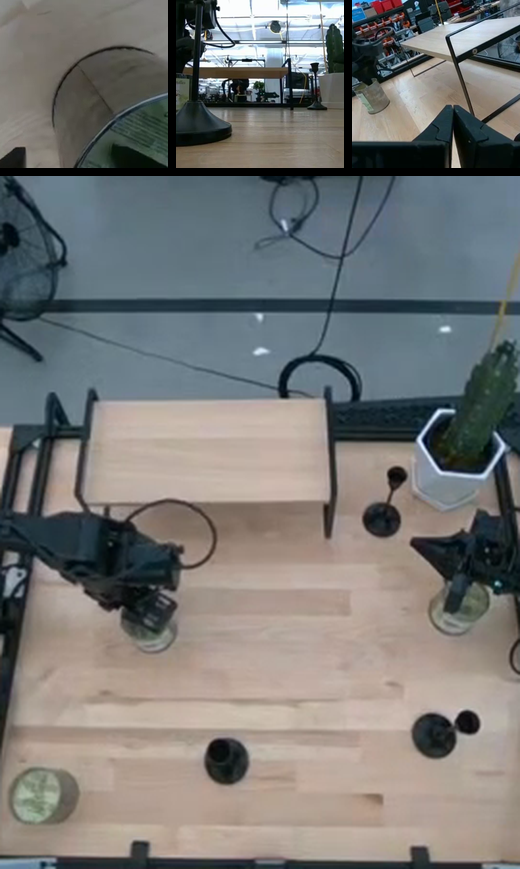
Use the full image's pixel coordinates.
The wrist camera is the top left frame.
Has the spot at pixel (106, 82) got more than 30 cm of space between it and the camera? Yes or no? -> no
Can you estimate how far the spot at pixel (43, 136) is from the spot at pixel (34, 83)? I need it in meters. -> 0.036 m
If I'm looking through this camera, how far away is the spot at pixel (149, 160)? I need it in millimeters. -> 92 mm
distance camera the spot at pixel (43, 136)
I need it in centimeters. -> 18.5 cm
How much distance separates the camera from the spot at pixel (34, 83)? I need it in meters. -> 0.175 m
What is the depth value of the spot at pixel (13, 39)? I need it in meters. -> 0.167 m
